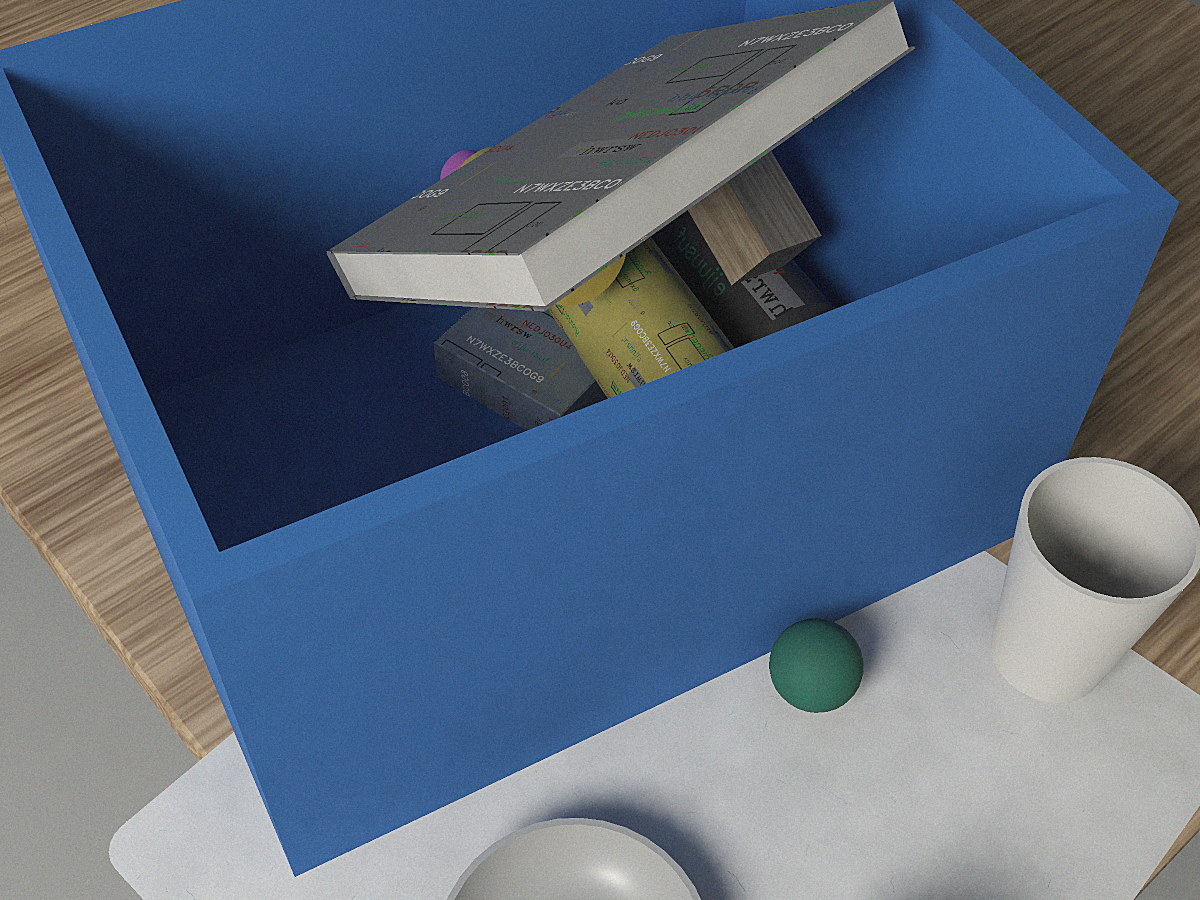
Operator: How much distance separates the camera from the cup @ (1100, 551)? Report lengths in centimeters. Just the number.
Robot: 67.4
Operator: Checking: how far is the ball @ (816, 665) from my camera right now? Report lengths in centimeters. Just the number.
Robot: 64.7
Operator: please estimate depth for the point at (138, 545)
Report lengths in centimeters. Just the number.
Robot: 72.7
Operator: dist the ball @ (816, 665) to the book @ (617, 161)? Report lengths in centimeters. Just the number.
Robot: 24.0
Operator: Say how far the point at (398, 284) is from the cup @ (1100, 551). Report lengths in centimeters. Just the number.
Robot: 34.2
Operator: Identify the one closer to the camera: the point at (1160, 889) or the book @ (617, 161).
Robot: book @ (617, 161)
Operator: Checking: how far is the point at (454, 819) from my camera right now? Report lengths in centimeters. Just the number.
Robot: 64.1
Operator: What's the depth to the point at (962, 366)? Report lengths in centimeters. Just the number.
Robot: 58.3
